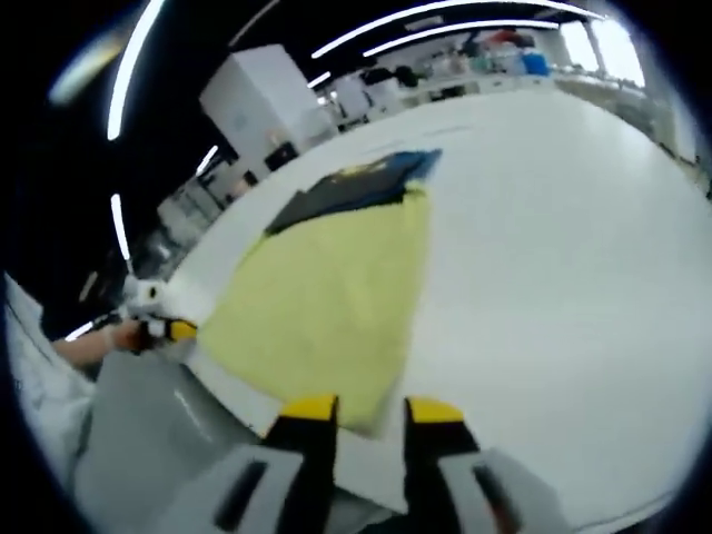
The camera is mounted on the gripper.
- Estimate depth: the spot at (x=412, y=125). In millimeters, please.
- 563mm
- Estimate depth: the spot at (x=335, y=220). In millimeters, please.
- 312mm
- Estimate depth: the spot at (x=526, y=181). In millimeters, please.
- 188mm
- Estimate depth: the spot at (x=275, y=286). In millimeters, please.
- 280mm
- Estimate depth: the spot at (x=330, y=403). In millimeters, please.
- 97mm
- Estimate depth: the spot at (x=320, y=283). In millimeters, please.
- 233mm
